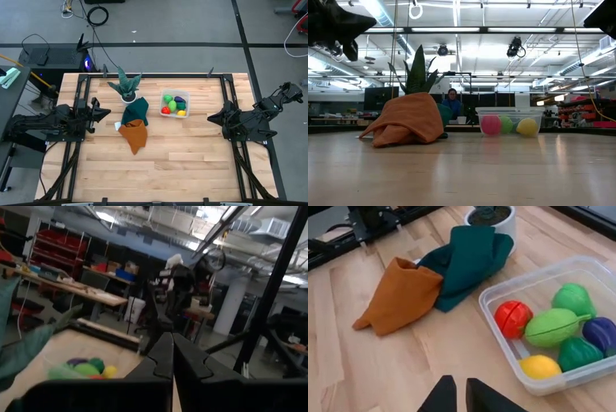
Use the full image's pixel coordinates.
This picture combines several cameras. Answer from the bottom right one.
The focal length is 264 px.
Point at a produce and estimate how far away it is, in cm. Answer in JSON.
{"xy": [554, 328], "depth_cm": 33.7}
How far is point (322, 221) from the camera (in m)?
0.933
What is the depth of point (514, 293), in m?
0.386
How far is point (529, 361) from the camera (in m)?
0.328
